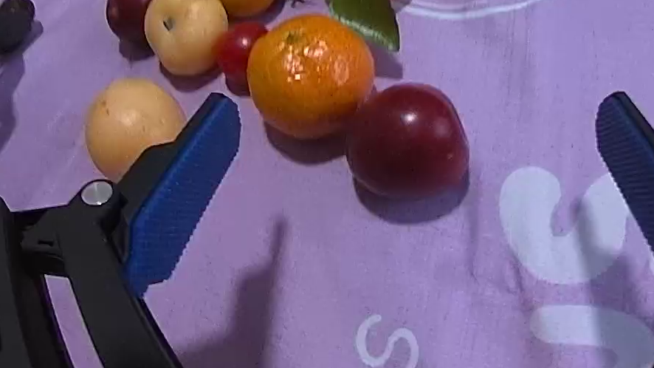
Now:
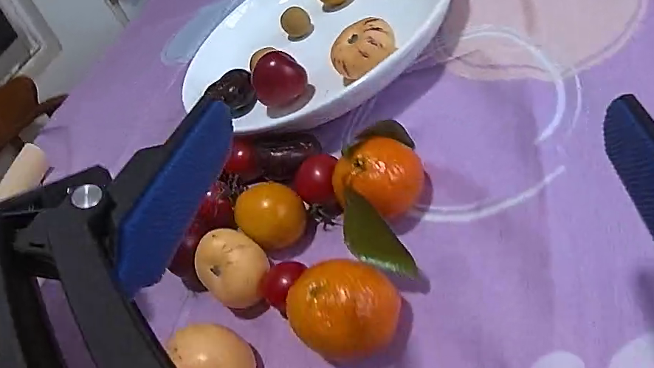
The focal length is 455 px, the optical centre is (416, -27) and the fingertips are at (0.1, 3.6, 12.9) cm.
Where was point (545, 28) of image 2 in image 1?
out of view
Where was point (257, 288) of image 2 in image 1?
[211, 48]
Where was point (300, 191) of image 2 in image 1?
out of view
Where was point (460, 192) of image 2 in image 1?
out of view
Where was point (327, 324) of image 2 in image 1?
[296, 78]
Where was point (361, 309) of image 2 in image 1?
[336, 72]
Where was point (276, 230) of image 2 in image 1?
out of view
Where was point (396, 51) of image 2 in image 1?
out of view
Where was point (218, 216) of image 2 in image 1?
out of view
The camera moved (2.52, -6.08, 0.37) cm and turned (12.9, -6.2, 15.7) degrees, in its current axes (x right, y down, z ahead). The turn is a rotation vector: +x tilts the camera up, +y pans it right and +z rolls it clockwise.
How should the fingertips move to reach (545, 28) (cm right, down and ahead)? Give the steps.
Same point in image 1: out of view, so can't triangulate
Depth ~ 29.8 cm
Right of the camera ~ 8.8 cm
Down from the camera ~ 3.7 cm
From the fingertips = (right, down, depth) - fingertips = (8.8, 3.7, 29.8) - (0.1, 3.6, 12.9) = (8.7, 0.1, 16.9) cm
Between the fingers? no
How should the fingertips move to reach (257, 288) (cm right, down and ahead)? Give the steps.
Same point in image 1: (211, 48)
Lens distortion: too large to triangulate
Depth ~ 17.6 cm
Right of the camera ~ -7.9 cm
Down from the camera ~ 15.7 cm
From the fingertips = (right, down, depth) - fingertips = (-7.9, 15.7, 17.6) - (0.1, 3.6, 12.9) = (-8.0, 12.1, 4.7) cm
Between the fingers? no
